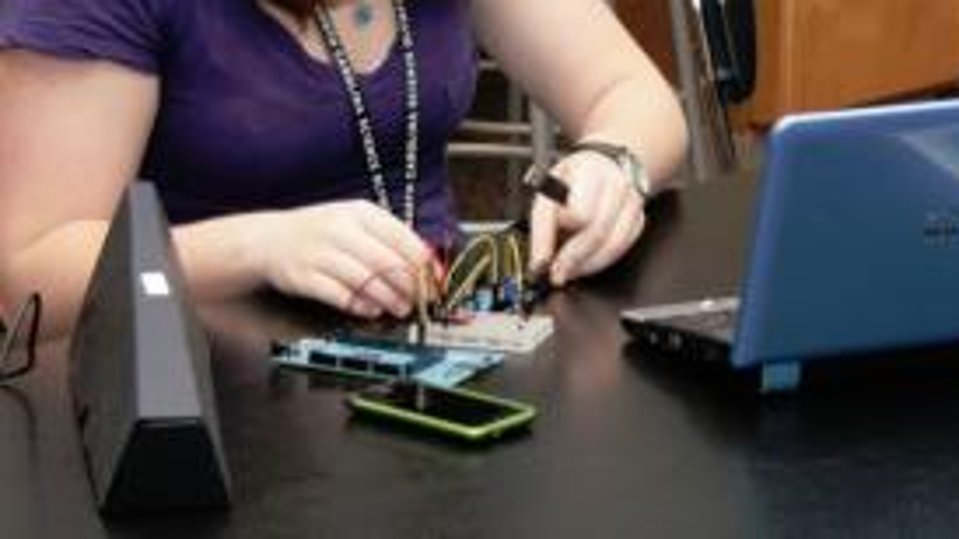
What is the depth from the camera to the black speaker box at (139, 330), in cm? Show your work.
Opposite edges: (132, 183), (187, 512)
True span parallel to the image plane ≈ 18.6 cm
Span in the image = √((187 − 132)² + (512 − 183)²) = 334 px
Focal length ≈ 4300 px
Depth = focal length × true span ÷ span in the image = 4300 × 18.6 ÷ 334 = 239.5 cm
